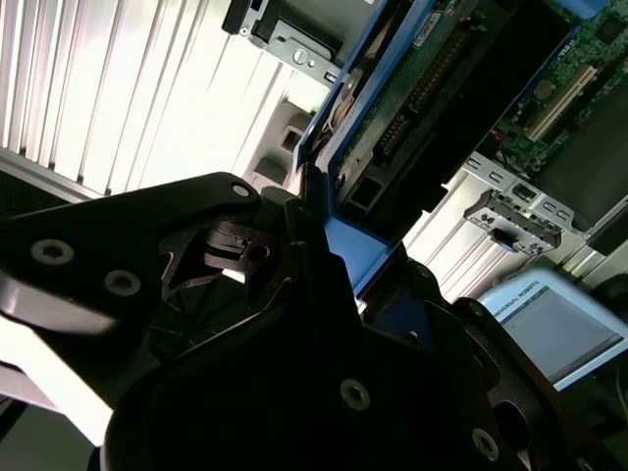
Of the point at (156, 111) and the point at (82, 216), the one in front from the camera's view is the point at (82, 216).
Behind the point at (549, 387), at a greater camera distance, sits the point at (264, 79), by 13.4 in.
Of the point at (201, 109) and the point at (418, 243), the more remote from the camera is the point at (418, 243).
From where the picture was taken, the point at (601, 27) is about 14.8 in away.
